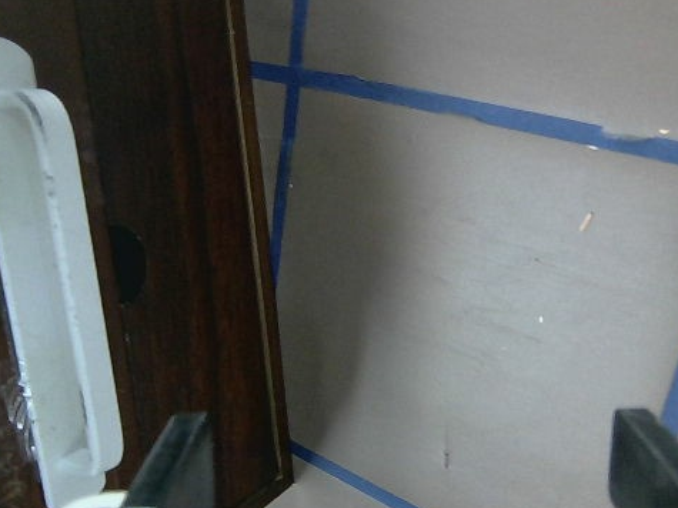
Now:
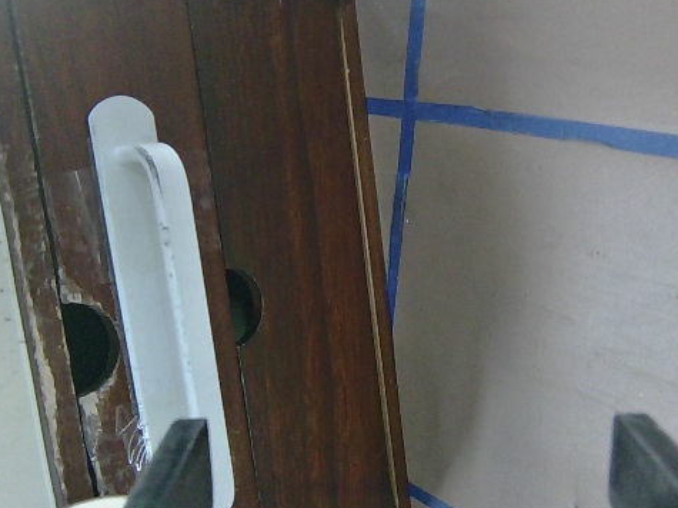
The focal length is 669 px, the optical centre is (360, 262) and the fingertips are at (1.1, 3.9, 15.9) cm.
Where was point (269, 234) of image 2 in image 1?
[153, 192]
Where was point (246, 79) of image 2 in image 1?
[130, 32]
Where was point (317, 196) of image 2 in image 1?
[202, 156]
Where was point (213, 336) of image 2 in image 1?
[100, 290]
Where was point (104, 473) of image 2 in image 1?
out of view
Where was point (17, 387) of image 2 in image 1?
out of view
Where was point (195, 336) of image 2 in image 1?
[82, 290]
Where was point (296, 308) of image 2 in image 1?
[181, 268]
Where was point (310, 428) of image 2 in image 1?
[195, 388]
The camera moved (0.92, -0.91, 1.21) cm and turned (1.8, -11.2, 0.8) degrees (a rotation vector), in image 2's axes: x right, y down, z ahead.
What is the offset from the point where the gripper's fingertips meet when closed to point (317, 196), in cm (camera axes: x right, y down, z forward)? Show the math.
In image 1: (202, 156)
Lens distortion: small
Without the rotation = (202, 156) rotated by (-1.8, 11.2, -0.8) degrees = (335, 181)
Disparity in x = 335 − 317 = 18 px
Pixels from centre = 335 − 360 = -25 px
Depth = (focal length × move right − pixels from centre × move ahead) / disparity = (669 × 0.92 − (-25) × 1.21) / 18 = (615.48 − (-30.25)) / 18 = 645.73 / 18 = 35.9 cm
Right of the camera = (x − centre x) × depth / focal length = (317 − 360) × 35.9 / 669 = -2.3 cm
Down from the camera = (y − centre y) × depth / focal length = (196 − 262) × 35.9 / 669 = -3.5 cm
Offset = (right, down, depth) − fingertips = (-2.3, -3.5, 35.9) − (1.1, 3.9, 15.9) = (-3.4, -7.4, 20.0) cm
Would the fingertips close on that exact spot? no
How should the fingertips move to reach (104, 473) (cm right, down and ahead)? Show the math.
In image 1: out of view, so can't triangulate
Depth ≈ 27.5 cm
Right of the camera = (x − centre x) × depth / focal length = (104 − 360) × 27.5 / 669 = -10.5 cm
Down from the camera = (y − centre y) × depth / focal length = (473 − 262) × 27.5 / 669 = 8.7 cm
Offset = (right, down, depth) − fingertips = (-10.5, 8.7, 27.5) − (1.1, 3.9, 15.9) = (-11.6, 4.8, 11.6) cm
Would the fingertips close on that exact spot? no
